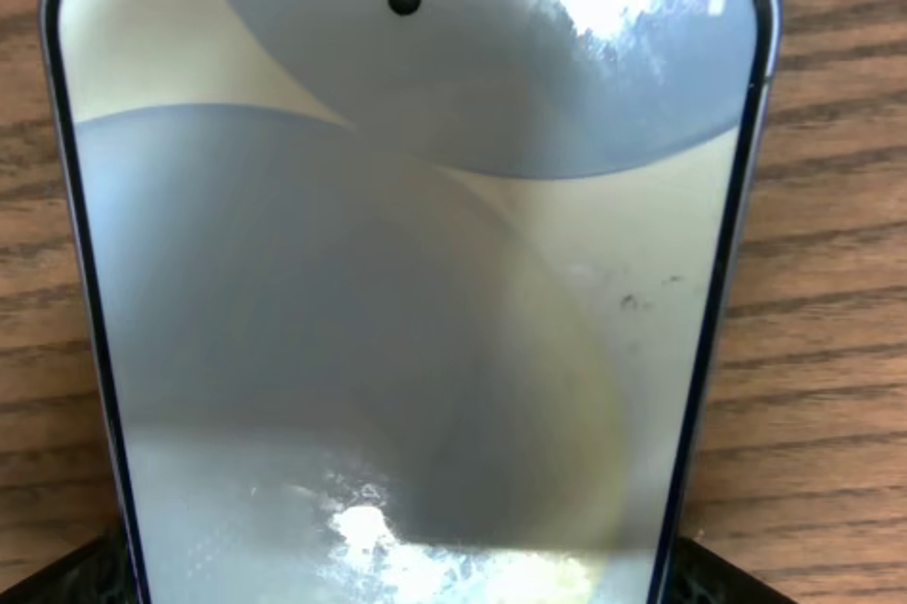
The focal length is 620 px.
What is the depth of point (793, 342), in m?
0.083
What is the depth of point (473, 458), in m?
0.083
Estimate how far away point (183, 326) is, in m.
0.076
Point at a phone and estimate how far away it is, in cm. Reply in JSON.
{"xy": [408, 189], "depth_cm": 7.1}
